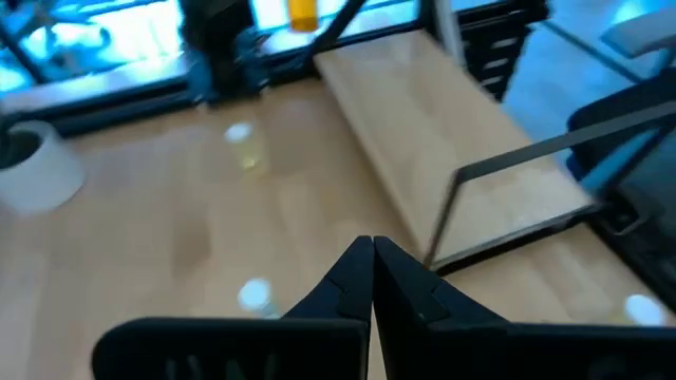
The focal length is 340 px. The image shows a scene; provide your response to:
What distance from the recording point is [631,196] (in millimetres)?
351

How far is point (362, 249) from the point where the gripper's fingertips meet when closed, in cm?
1.8

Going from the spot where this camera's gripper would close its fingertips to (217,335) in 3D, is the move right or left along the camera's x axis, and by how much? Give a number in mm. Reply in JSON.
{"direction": "left", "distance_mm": 23}

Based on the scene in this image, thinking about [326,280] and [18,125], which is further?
[18,125]

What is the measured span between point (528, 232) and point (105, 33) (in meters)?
3.064

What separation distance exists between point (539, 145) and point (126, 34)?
2969 mm

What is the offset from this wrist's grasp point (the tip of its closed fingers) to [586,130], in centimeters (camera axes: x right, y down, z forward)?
(16.2, -6.4, 12.8)

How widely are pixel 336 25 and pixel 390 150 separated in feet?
0.895

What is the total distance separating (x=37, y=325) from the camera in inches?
13.99

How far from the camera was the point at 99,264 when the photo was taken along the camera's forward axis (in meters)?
0.396

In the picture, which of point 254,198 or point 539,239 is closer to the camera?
point 539,239

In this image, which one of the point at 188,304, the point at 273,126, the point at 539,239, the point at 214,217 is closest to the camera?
the point at 188,304

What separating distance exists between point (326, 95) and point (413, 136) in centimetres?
20.2

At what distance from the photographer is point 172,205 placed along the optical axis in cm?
44.5

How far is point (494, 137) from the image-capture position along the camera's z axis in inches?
16.91

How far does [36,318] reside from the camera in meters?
0.360

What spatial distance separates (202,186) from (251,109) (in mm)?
167

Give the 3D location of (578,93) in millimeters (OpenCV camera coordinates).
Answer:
(1282, -543, 1829)

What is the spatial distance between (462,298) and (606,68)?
100.18 inches

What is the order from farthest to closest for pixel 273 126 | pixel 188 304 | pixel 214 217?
pixel 273 126
pixel 214 217
pixel 188 304

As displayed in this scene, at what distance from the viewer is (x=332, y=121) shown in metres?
0.531

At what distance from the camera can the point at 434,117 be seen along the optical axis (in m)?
0.458

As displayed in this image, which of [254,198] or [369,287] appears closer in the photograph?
[369,287]

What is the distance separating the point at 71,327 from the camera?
352 millimetres

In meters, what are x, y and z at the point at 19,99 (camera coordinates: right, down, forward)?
(-0.562, -0.164, 0.592)

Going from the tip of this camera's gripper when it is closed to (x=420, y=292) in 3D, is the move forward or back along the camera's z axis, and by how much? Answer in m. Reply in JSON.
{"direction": "back", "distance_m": 0.042}

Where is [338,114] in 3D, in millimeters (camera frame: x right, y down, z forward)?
(-4, -125, 542)
